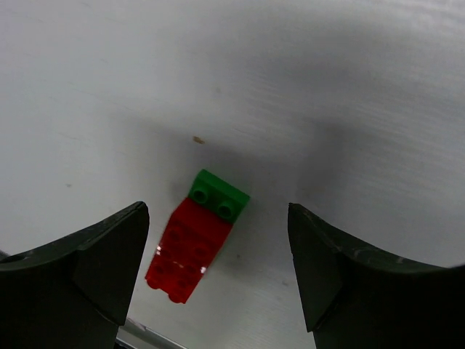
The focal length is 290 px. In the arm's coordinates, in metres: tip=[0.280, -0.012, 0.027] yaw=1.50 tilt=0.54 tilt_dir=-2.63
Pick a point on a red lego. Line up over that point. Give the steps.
Red lego: pixel (196, 233)
Going straight down, the gripper lands at: (220, 204)
Error right in the picture ~ -0.008 m
Error up in the picture ~ -0.011 m
Picture right, in the arm's axes = (cos(yaw), sin(yaw)) = (cos(1.50), sin(1.50)) = (0.071, 0.997)
Picture up, in the arm's axes = (-sin(yaw), cos(yaw)) = (-0.997, 0.071)
Move = error right * picture right + error up * picture up = -0.008 * (0.071, 0.997) + (-0.011) * (-0.997, 0.071) = (0.010, -0.009) m
Goal = tip + move = (0.280, -0.012) + (0.010, -0.009) = (0.290, -0.021) m
Length of the move = sqrt(0.010**2 + (-0.009)**2) = 0.013 m
Lined up to begin with (within 0.02 m)? 0.013 < 0.02, so yes
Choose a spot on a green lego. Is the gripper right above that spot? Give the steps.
Green lego: pixel (211, 192)
Going straight down, the gripper lands at: (220, 204)
Error right in the picture ~ -0.005 m
Error up in the picture ~ 0.007 m
Picture right, in the arm's axes = (cos(yaw), sin(yaw)) = (cos(1.50), sin(1.50)) = (0.071, 0.997)
Picture up, in the arm's axes = (-sin(yaw), cos(yaw)) = (-0.997, 0.071)
Move = error right * picture right + error up * picture up = -0.005 * (0.071, 0.997) + 0.007 * (-0.997, 0.071) = (-0.007, -0.004) m
Goal = tip + move = (0.280, -0.012) + (-0.007, -0.004) = (0.273, -0.016) m
Length of the move = sqrt((-0.007)**2 + (-0.004)**2) = 0.008 m
Lined up (within 0.02 m)? 0.008 < 0.02, so yes
